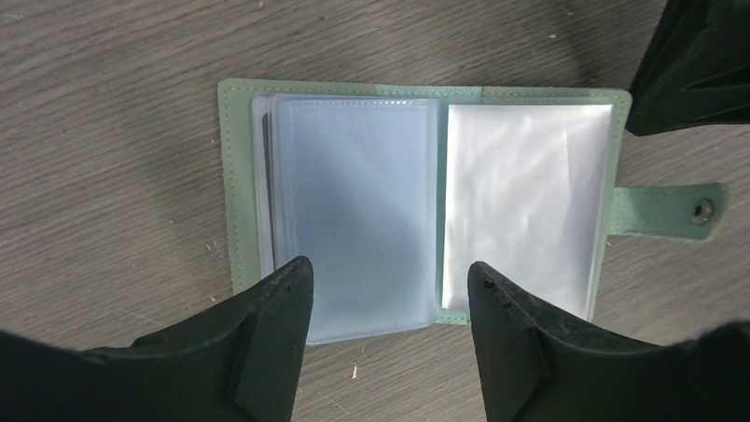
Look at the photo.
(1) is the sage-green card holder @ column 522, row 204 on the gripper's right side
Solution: yes
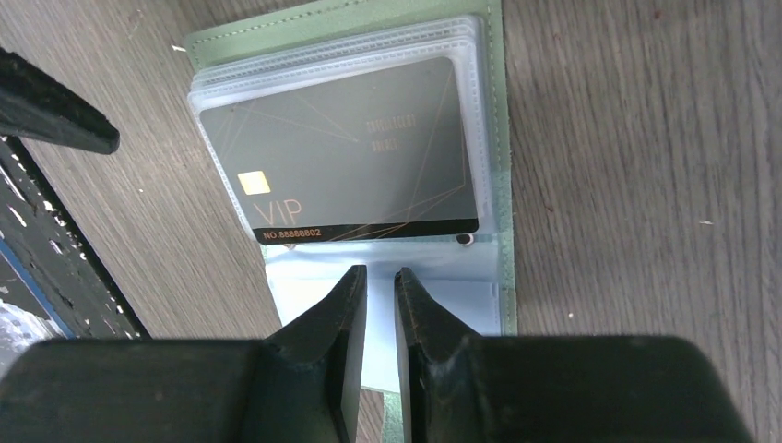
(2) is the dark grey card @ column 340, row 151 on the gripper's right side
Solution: no
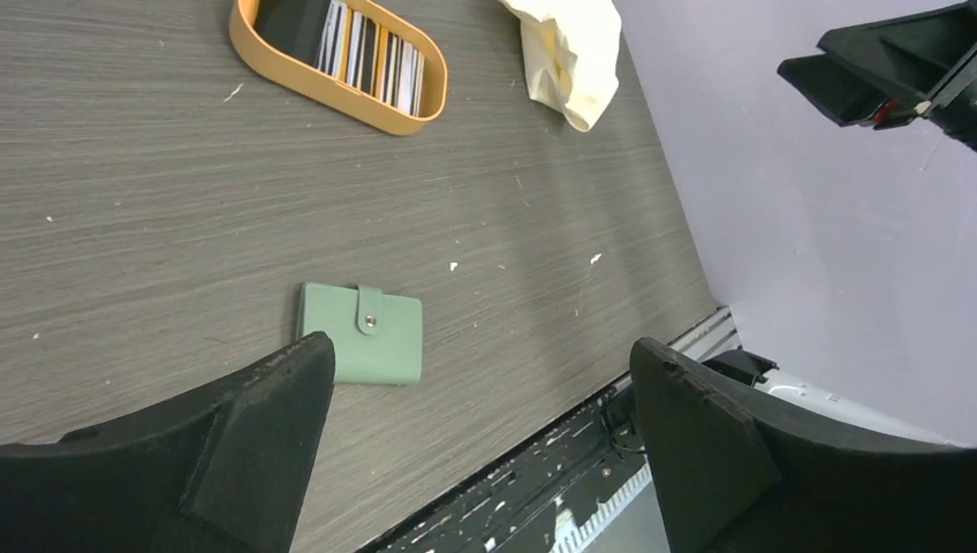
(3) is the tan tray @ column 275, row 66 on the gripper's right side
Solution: no
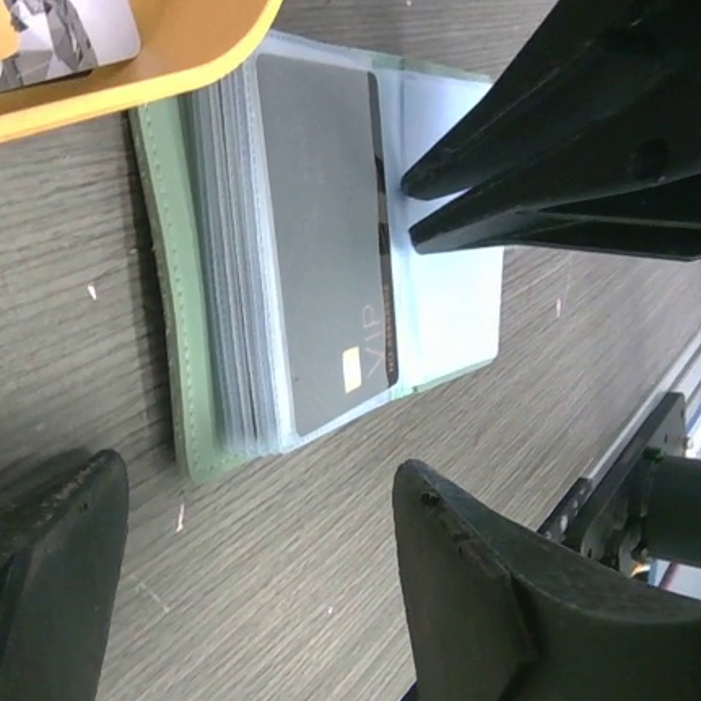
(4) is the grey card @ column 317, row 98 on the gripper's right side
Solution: yes
